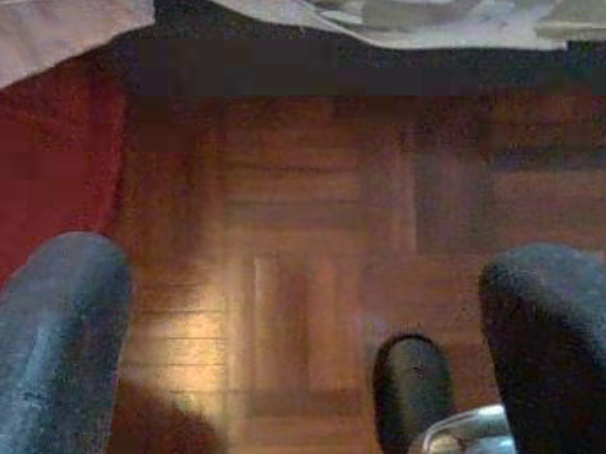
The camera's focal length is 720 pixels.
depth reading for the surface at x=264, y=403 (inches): 26.5
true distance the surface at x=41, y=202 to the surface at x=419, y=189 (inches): 13.5
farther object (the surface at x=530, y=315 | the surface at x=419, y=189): surface at x=419, y=189
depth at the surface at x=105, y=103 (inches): 22.8
